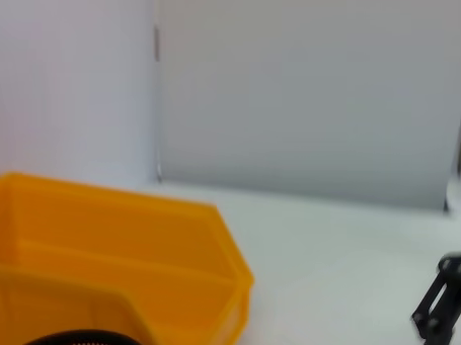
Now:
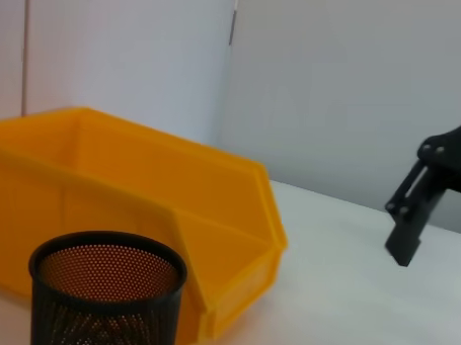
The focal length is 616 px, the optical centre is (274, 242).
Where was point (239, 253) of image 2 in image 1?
[206, 297]
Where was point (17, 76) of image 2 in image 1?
out of view
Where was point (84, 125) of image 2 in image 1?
[15, 192]
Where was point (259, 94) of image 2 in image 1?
[195, 102]
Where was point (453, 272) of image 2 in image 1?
[424, 258]
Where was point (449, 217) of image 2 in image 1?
[409, 193]
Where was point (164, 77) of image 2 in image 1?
[91, 111]
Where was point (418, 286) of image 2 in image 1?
[393, 283]
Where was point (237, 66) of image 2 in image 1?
[166, 77]
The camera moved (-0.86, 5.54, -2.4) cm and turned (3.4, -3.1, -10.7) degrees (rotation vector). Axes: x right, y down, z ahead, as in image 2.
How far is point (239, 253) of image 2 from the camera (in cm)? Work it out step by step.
In image 1: (206, 297)
Lens distortion: small
Corrected for the turn = (206, 297) rotated by (-3.4, 3.1, 10.7) degrees = (227, 323)
Parallax in y = 323 − 253 = 70 px
Pixels from centre = 323 − 242 = 81 px
Depth = (focal length × move down − pixels from centre × move ahead) ÷ parallax = (616 × 5.54 − 81 × (-2.4)) ÷ 70 = (3412.64 − (-194.4)) ÷ 70 = 3607.04 ÷ 70 = 51.5 cm
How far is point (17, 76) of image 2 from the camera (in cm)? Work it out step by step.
In image 1: out of view, so can't triangulate
Depth ≈ 47.7 cm
